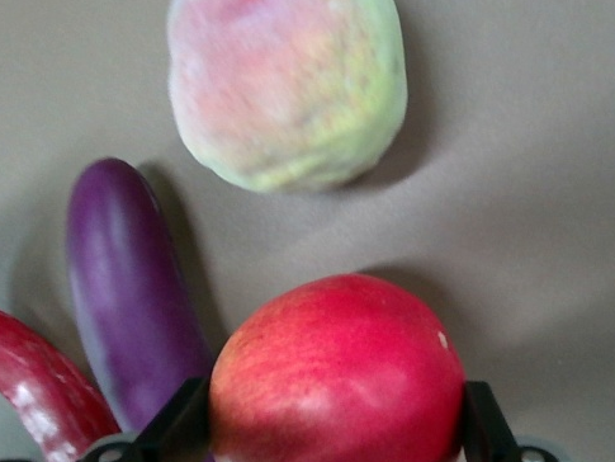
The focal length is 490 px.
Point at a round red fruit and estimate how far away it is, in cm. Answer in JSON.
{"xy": [337, 400], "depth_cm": 12.5}
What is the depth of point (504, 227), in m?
0.181
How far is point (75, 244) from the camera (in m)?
0.181
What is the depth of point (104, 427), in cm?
20.8
